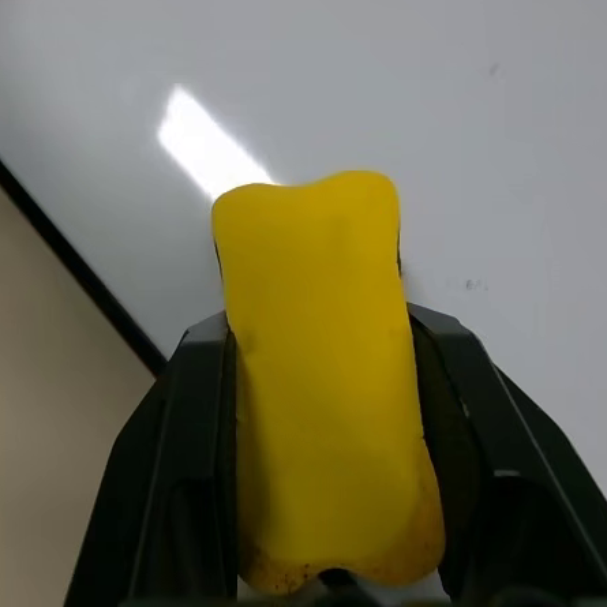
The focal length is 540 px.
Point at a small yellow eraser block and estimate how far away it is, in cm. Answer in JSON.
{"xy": [338, 491], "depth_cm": 7.4}
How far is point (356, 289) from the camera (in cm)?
8.6
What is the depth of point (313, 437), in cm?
7.7
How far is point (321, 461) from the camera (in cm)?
7.6
